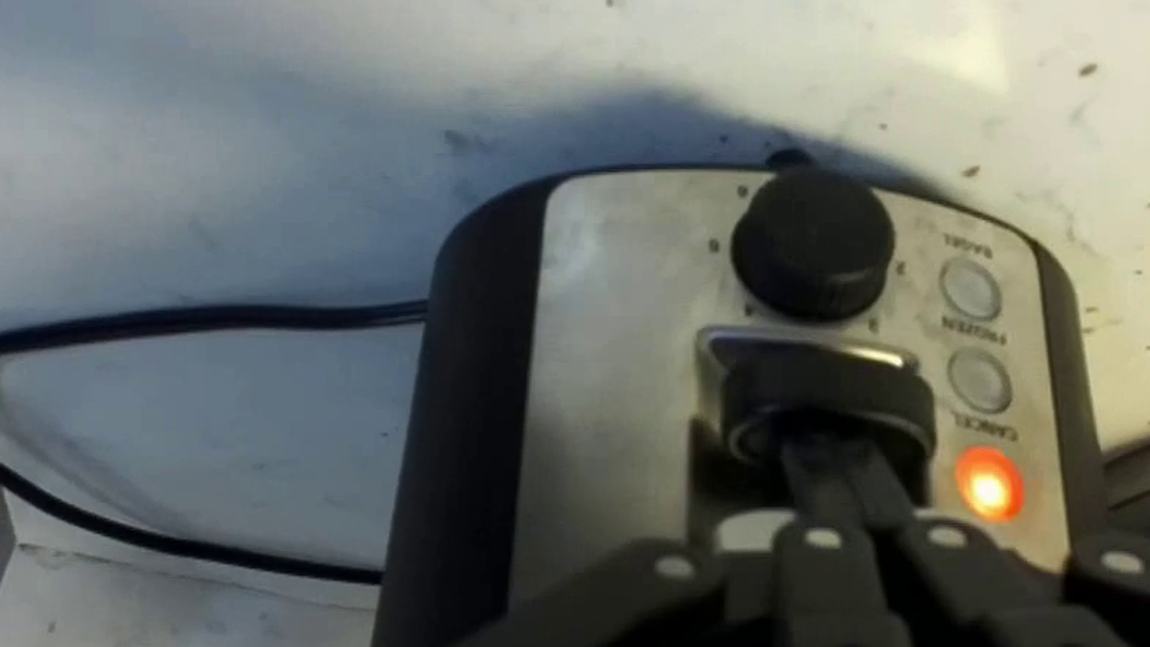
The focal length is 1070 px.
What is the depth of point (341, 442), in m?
0.36
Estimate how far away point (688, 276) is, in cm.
19.7
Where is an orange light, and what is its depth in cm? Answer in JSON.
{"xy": [990, 487], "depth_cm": 18.7}
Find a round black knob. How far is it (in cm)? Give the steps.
Position in the image: (815, 239)
Edge pixels: (739, 220), (888, 269)
Size in the image = sqrt((888 - 739)^2 + (269 - 220)^2) = 157 px
Actual size ≈ 2.8 cm
Distance = focal length * actual size / size in the image = 1070 * 2.8 / 157 = 19.1 cm
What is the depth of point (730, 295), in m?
0.20
